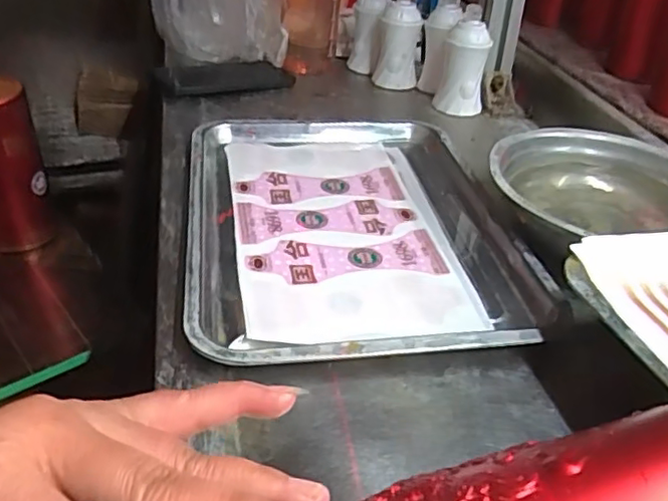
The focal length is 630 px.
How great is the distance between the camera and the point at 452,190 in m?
0.579

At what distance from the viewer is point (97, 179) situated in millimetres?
1700

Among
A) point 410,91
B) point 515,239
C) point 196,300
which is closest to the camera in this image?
point 196,300

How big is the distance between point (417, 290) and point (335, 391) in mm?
110

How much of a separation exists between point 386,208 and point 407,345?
0.196 m

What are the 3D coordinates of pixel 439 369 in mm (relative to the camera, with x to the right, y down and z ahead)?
(68, 76, 399)

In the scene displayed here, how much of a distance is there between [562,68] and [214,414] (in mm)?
726

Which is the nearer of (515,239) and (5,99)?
(515,239)

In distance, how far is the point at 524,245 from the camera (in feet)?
1.592

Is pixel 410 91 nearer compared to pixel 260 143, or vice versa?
pixel 260 143

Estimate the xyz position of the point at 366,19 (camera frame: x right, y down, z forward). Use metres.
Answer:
(0.043, -0.303, 0.821)

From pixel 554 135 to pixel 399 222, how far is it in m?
0.188

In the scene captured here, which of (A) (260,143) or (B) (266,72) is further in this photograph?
(B) (266,72)

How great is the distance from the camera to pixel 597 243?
40.5cm

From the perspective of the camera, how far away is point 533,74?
0.824 m

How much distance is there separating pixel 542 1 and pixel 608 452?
3.214ft

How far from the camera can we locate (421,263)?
1.600ft

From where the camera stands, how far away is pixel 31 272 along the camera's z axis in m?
0.718

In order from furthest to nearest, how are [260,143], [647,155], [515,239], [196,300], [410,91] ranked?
[410,91] > [260,143] > [647,155] > [515,239] > [196,300]

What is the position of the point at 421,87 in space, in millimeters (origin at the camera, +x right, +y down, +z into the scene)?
(114, -211, 810)

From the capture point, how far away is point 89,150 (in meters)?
2.063

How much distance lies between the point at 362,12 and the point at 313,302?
0.538m

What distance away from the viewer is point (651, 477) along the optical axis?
179 millimetres
